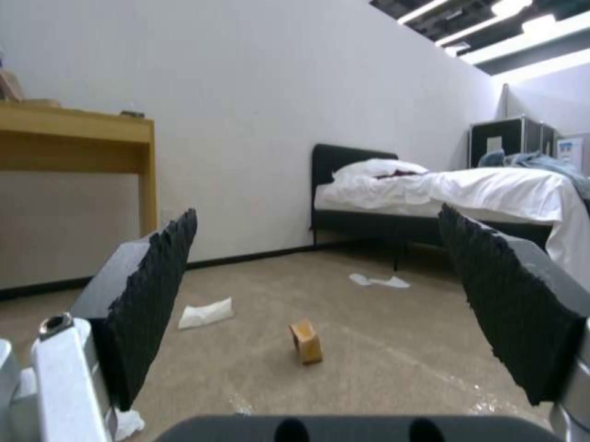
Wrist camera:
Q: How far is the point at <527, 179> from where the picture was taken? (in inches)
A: 62.2
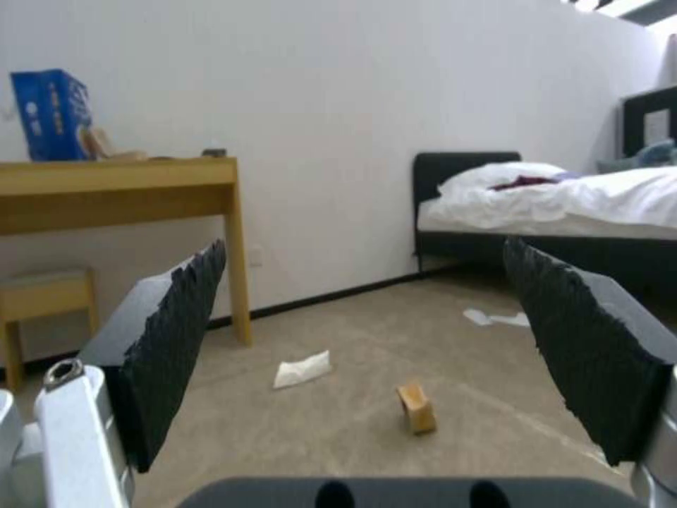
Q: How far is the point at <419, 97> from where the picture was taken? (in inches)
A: 112.7
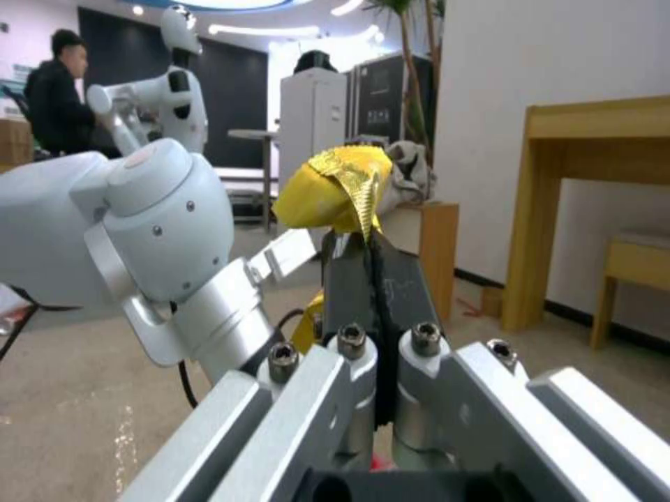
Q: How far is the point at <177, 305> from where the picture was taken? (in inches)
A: 10.8
